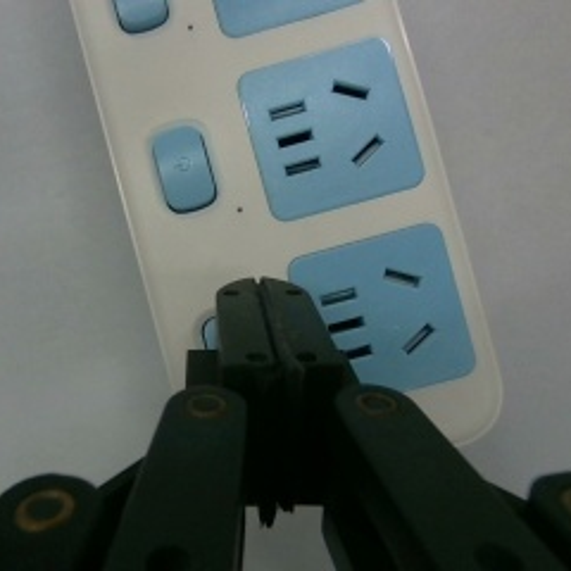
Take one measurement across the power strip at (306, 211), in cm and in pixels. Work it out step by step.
Actual size ≈ 6.8 cm
Opposite edges: (140, 255), (444, 175)
Size in pixels = √((444 - 140)² + (255 - 175)²) = 314 px
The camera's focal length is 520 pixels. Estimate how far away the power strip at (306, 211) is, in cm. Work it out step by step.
Depth = focal length · actual size / size in pixels = 520 · 6.8 / 314 = 11.3 cm
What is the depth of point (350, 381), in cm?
7.8
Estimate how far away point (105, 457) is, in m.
0.144
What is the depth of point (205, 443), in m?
0.063
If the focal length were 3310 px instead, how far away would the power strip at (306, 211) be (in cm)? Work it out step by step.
Depth = focal length · actual size / size in pixels = 3310 · 6.8 / 314 = 71.7 cm
